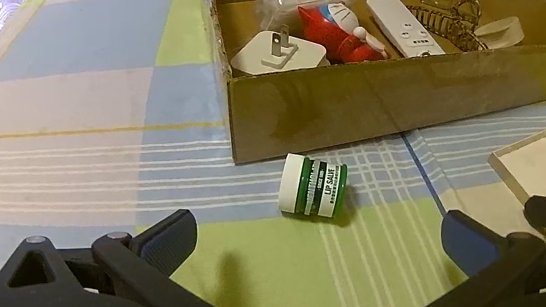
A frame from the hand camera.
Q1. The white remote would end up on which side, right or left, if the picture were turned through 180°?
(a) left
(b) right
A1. (a) left

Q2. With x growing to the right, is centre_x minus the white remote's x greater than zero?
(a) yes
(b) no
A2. (b) no

